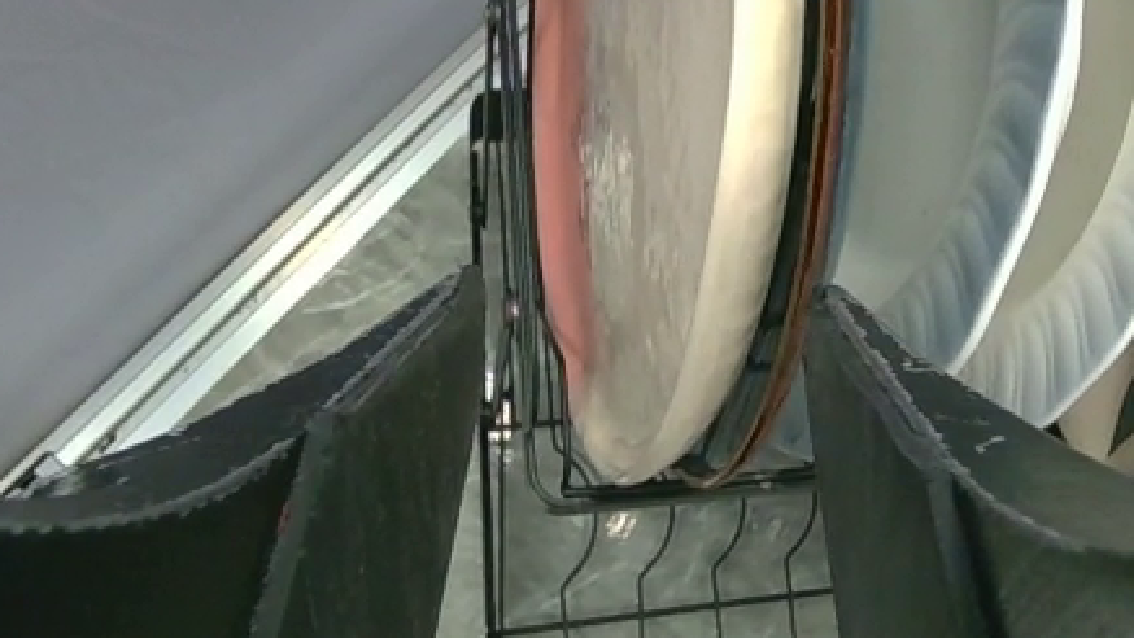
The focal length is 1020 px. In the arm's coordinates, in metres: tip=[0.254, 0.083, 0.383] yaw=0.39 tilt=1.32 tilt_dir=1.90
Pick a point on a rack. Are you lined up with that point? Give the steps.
Rack: at (663, 621)
Where the gripper would land if lowered vertically: (512, 532)
Error right in the image ≈ 0.069 m
Error up in the image ≈ -0.036 m
Image right, in the arm's axes = (cos(yaw), sin(yaw)) = (cos(0.39), sin(0.39)) = (0.925, 0.380)
Image up, in the arm's axes = (-sin(yaw), cos(yaw)) = (-0.380, 0.925)
Move = error right * image right + error up * image up = 0.069 * (0.925, 0.380) + (-0.036) * (-0.380, 0.925) = (0.078, -0.007) m
Target = tip + move = (0.254, 0.083) + (0.078, -0.007) = (0.332, 0.076) m
Distance to move = sqrt(0.078^2 + (-0.007)^2) = 0.078 m
Lined up (within 0.02 m)? 0.078 >= 0.02, so no
